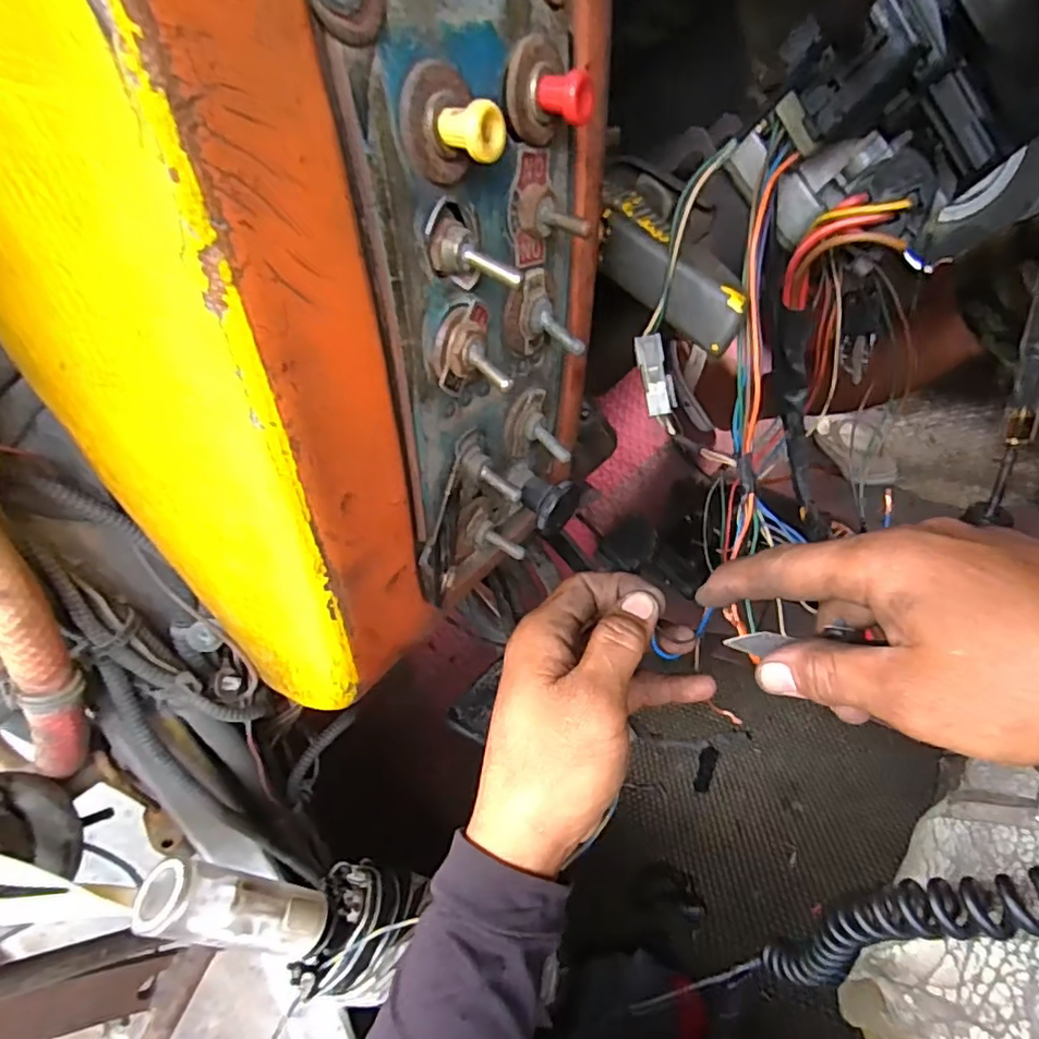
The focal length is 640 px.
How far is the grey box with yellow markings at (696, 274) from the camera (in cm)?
29.0
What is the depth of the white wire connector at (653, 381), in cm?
29.0
